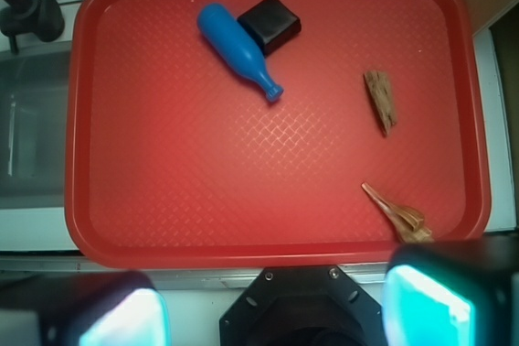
<question>Estimate the black block at pixel (270, 25)'s real width, not how big it looks in the image.</question>
<answer>Roughly 1.9 in.</answer>
<question>How far is it from the blue toy bottle at pixel (236, 49) over to the red tray at pixel (184, 196)?</question>
<answer>Roughly 5.9 in.</answer>
<question>Tell me the distance from the viewpoint to the black block at pixel (270, 25).</question>
<answer>Roughly 11.5 in.</answer>
